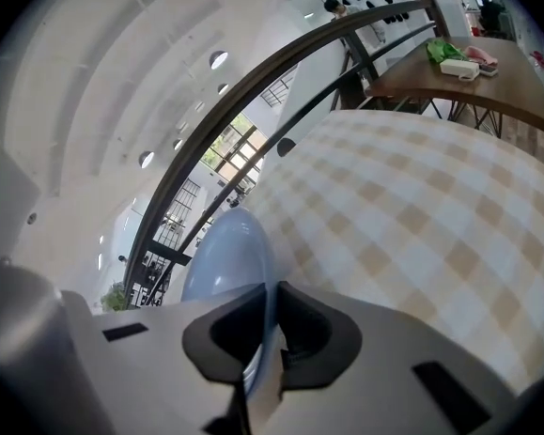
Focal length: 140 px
Straight-line distance, the point at 343,235 to the point at 374,189?
[A] 86 mm
[B] 216 mm
[C] 136 mm
Answer:
A
Depth estimate for the point at 144,185, please.
[A] 4380 mm
[B] 2219 mm
[C] 1124 mm
Answer:
A
What's the depth to the point at 347,115?
[A] 170 mm
[B] 326 mm
Answer:
B
Which has more distance from the camera: the point at 241,149 or the point at 374,189?
[A] the point at 374,189
[B] the point at 241,149
Answer:
B
I need the depth offset of the point at 168,134 relative to the point at 382,194, please.
[A] 4616 mm
[B] 2597 mm
Answer:
A
How far back from the lens is the point at 343,235?
[A] 187 mm
[B] 340 mm
Answer:
A
Could you work out the distance between the point at 347,115 and the point at 382,194?
[A] 308 mm
[B] 42 mm
[C] 159 mm
[D] 82 mm
Answer:
A
